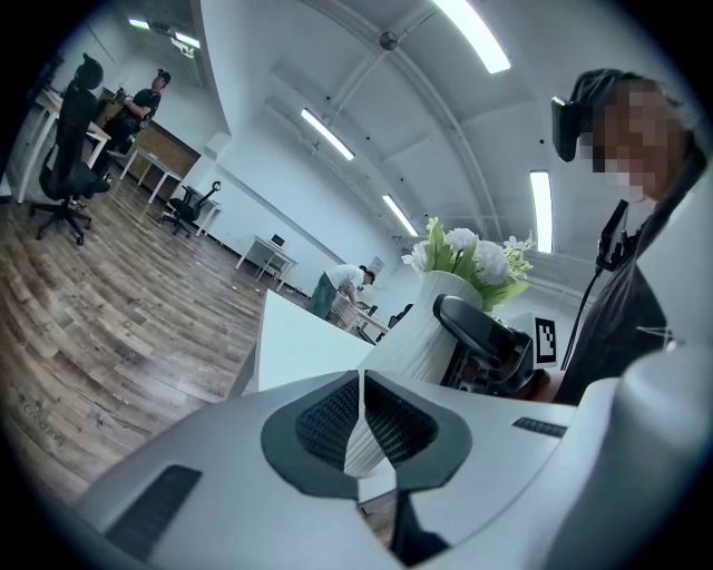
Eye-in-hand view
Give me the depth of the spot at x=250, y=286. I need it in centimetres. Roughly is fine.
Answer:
251 centimetres.
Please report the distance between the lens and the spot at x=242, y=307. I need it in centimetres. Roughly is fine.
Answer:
178 centimetres.
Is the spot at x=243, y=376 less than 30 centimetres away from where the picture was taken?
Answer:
No.
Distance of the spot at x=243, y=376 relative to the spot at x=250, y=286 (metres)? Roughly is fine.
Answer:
2.34 metres.
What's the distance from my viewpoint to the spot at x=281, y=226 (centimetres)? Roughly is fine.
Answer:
377 centimetres.
